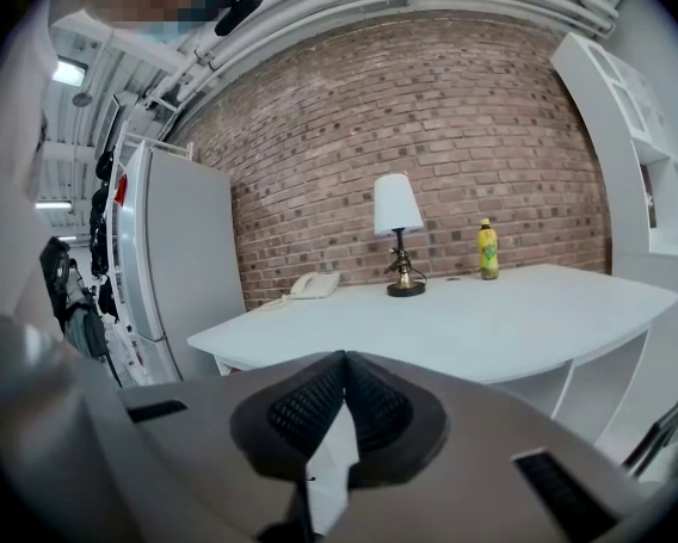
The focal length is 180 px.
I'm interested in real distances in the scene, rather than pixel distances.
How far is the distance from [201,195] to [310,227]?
0.61 metres

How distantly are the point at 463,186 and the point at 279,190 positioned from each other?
91.5 centimetres

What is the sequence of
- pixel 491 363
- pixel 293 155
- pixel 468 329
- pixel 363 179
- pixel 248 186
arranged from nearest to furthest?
pixel 491 363 < pixel 468 329 < pixel 363 179 < pixel 293 155 < pixel 248 186

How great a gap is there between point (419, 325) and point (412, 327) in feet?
0.06

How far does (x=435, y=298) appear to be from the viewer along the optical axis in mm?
477

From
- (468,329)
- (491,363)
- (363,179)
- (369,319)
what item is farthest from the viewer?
(363,179)

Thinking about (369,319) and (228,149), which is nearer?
(369,319)

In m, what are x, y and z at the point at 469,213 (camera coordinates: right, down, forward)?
(0.559, -0.247, 0.638)

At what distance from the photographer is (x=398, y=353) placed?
0.891 ft

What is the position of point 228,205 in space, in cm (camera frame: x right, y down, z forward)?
(-65.8, -38.0, 94.0)

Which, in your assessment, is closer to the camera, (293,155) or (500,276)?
(500,276)

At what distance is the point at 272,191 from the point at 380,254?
0.69m

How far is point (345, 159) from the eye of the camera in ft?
2.53

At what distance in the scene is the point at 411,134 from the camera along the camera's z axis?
0.66 meters

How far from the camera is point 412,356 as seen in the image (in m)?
0.26

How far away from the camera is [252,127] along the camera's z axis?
922mm

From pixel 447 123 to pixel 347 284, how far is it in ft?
2.99

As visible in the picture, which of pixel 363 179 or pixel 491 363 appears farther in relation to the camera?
pixel 363 179

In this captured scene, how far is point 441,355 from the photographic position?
0.24m

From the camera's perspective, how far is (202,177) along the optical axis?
75.8 cm

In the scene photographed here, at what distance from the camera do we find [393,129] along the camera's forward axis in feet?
2.22

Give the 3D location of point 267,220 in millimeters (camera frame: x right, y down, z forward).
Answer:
(-405, -287, 962)

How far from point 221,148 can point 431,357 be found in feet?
5.40
